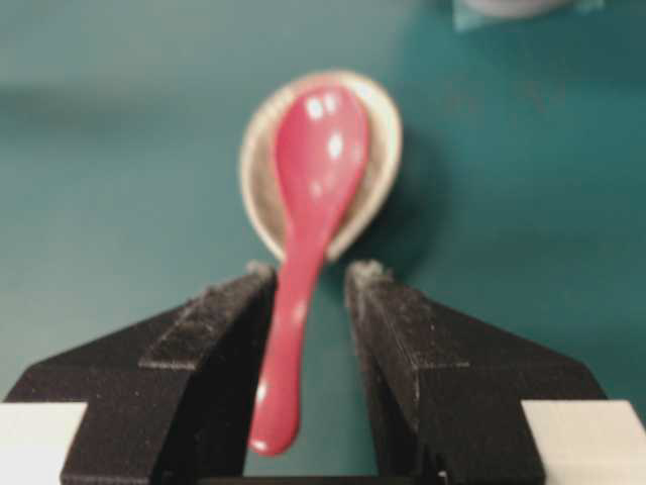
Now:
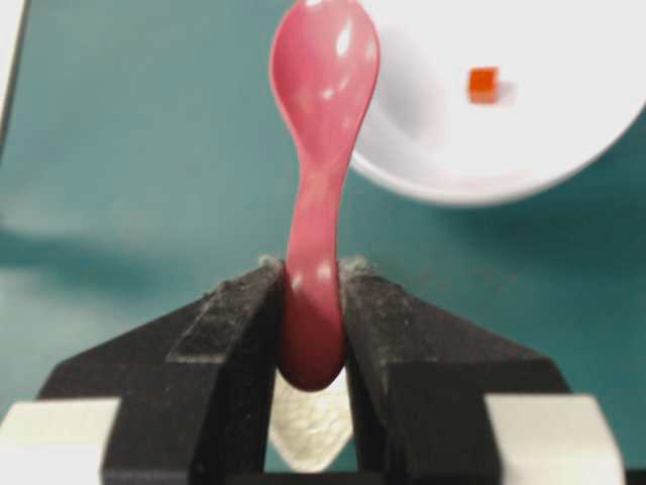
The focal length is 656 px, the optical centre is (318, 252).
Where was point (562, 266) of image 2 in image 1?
[616, 76]
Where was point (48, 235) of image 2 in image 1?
[30, 83]
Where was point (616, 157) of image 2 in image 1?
out of view
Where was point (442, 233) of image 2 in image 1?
[474, 55]
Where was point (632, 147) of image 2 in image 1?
out of view
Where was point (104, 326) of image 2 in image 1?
[78, 163]
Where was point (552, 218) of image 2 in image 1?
[603, 34]
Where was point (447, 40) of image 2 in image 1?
out of view
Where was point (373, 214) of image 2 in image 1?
[396, 43]
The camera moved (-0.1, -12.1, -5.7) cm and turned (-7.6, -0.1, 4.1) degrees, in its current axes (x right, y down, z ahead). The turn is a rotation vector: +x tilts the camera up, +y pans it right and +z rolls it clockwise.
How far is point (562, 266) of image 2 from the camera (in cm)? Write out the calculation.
In image 1: (616, 76)
Lens distortion: small
Corrected for the turn = (616, 76) rotated by (7.6, 0.1, -4.1) degrees = (615, -44)
Shift in y = -44 - 266 = -310 px
Pixels from centre = -44 - 252 = -296 px
Depth = (focal length * move down - pixels from centre * move ahead) / shift = (656 * (-12.1) - (-296) * (-5.7)) / (-310) = (-7937.6 - 1687.2) / (-310) = -9624.8 / (-310) = 31.0 cm
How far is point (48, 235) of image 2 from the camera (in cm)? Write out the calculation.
In image 1: (30, 83)
Lens distortion: small
Corrected for the turn = (30, 83) rotated by (7.6, 0.1, -4.1) degrees = (4, 9)
Shift in y = 9 - 235 = -226 px
Pixels from centre = 9 - 252 = -243 px
Depth = (focal length * move down - pixels from centre * move ahead) / shift = (656 * (-12.1) - (-243) * (-5.7)) / (-226) = (-7937.6 - 1385.1) / (-226) = -9322.7 / (-226) = 41.3 cm
